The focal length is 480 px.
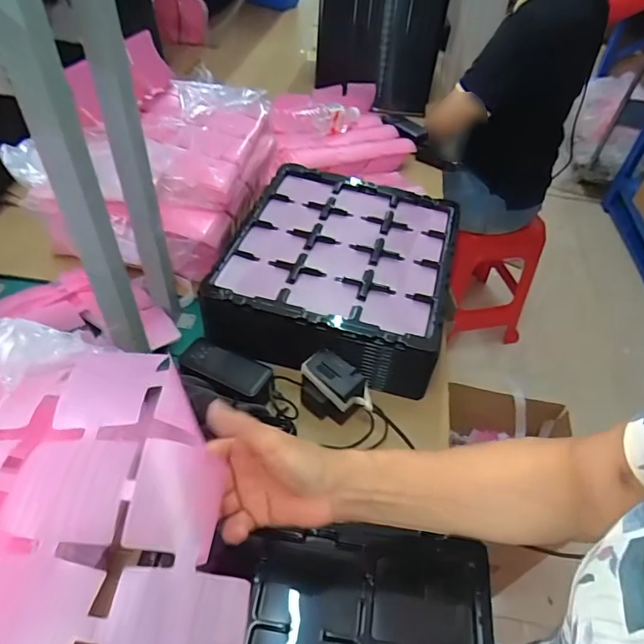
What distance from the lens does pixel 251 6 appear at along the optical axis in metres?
1.96

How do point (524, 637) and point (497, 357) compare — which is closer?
point (524, 637)

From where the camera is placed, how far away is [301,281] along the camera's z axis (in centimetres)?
68.6

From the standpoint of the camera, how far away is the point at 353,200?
831 mm

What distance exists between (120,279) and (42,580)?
31.6cm

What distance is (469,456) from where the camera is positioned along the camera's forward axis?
1.283 feet

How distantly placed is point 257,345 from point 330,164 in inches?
20.78

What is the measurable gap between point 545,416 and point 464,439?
7.53 inches

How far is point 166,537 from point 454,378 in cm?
147.4

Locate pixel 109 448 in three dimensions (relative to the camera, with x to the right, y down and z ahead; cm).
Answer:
(-16.0, 9.6, 36.2)

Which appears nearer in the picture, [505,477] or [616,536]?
[616,536]

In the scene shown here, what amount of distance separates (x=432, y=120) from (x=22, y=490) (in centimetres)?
109.0

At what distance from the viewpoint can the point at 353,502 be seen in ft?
1.25

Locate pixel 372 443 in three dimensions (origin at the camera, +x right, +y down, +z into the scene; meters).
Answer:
(0.068, 0.160, 0.623)

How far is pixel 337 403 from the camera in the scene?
0.61 m

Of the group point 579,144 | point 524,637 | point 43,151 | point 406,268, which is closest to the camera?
point 43,151

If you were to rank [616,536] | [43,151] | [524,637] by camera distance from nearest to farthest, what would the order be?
[616,536] → [43,151] → [524,637]

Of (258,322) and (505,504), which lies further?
(258,322)

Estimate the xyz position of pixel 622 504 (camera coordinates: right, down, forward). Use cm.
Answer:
(24.0, 14.6, 37.0)

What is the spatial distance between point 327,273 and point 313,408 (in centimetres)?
19.7

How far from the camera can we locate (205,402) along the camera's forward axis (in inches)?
23.66

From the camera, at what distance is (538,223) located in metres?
1.37

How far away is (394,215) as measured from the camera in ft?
2.64
